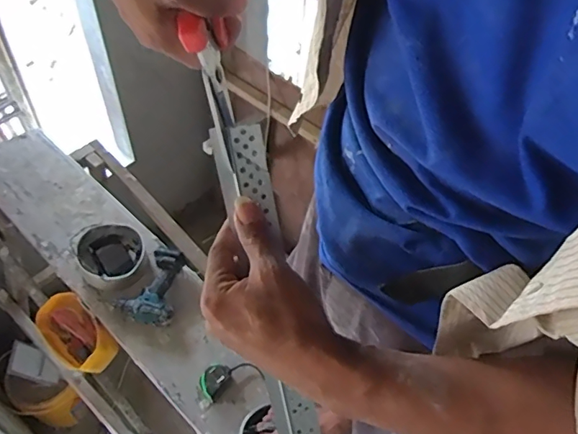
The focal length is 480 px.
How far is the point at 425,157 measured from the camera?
0.880 ft

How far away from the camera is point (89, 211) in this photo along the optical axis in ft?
5.049

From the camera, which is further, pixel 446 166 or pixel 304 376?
pixel 304 376

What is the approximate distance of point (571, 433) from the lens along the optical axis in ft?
0.811

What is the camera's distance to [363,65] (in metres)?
0.320

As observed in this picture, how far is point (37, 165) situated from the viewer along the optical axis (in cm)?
165.5

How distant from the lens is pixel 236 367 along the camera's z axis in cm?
121.7

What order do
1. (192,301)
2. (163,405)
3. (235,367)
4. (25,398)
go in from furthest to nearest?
(163,405), (25,398), (192,301), (235,367)

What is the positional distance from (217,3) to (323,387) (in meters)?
0.240

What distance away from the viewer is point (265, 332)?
0.309m

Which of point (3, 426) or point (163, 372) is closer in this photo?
point (163, 372)

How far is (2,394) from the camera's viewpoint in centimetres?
202.8

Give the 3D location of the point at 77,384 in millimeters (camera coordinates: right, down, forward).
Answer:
(-714, 566, 1633)

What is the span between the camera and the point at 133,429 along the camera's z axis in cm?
142.8

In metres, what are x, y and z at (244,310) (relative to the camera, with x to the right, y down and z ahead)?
(-0.029, 0.060, 0.312)

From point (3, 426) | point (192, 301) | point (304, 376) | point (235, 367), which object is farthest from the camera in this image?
point (3, 426)

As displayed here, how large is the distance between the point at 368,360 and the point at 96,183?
4.946 feet

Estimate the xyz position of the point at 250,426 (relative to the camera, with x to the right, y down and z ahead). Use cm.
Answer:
(-9.1, 49.0, 113.2)

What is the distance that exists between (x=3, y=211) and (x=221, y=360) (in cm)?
90.0

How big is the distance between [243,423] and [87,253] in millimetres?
686

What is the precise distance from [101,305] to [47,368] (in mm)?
1056

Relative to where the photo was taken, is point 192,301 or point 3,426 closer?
point 192,301

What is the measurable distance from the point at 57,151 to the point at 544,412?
171.7 centimetres
